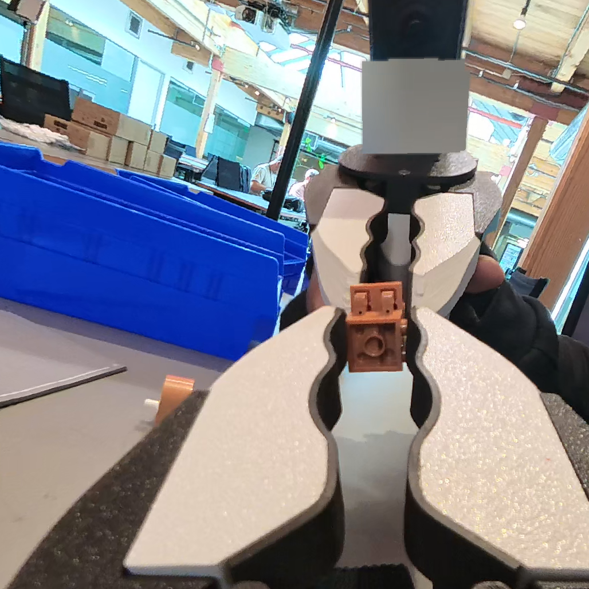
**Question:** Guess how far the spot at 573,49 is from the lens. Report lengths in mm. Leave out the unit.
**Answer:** 4339

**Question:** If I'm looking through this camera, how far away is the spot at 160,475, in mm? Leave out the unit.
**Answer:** 77

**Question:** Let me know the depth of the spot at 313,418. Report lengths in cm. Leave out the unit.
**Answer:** 8.5

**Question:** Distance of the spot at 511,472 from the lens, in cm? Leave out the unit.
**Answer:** 6.7

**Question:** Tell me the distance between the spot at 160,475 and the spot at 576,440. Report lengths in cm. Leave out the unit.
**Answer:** 7.2

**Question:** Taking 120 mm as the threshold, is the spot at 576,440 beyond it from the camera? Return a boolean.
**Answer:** false

